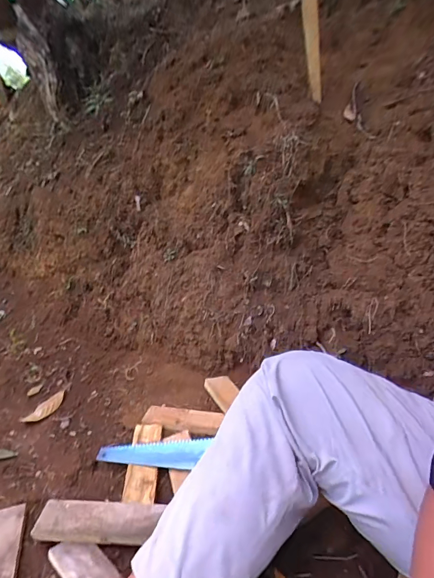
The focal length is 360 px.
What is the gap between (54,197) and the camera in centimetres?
136.2

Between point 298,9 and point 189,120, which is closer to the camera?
point 189,120

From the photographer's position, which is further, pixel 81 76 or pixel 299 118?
pixel 81 76

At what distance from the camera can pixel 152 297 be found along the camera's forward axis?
1102mm

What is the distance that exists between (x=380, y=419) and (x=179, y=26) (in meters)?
1.926

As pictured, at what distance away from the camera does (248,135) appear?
1084 millimetres

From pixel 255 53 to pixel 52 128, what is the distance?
46.83 inches

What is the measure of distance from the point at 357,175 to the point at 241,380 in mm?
608

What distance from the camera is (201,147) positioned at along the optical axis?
1183 millimetres

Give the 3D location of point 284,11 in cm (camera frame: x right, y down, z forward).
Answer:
(26.6, -109.8, 144.2)

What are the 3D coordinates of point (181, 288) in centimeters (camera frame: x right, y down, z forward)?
(-10.2, -0.1, 105.2)

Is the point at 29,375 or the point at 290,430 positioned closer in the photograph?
the point at 290,430

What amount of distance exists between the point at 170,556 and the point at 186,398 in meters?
0.513

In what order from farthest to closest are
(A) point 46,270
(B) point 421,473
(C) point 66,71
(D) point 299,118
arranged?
(C) point 66,71 → (A) point 46,270 → (D) point 299,118 → (B) point 421,473

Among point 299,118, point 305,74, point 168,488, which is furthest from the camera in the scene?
point 305,74

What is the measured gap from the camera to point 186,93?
132.0 centimetres

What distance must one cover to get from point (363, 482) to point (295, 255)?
2.002 feet

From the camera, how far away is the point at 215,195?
106.8cm

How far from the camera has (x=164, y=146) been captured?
1.242 m

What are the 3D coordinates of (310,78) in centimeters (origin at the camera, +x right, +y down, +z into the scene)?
(29.3, -66.1, 114.2)

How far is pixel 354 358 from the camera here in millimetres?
861

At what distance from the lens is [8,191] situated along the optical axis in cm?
174.1

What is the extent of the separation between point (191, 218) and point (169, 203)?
0.461 feet
